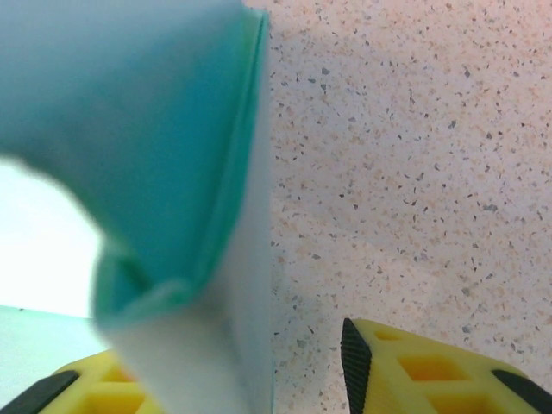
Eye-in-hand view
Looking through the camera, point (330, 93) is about 17.4 centimetres away.
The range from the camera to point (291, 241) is 15.9 centimetres.
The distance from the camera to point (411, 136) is 17.3 centimetres.
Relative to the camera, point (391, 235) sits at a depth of 16.2 centimetres.
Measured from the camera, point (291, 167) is 16.5 centimetres away.
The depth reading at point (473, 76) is 18.2 centimetres.
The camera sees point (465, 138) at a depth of 17.4 centimetres.
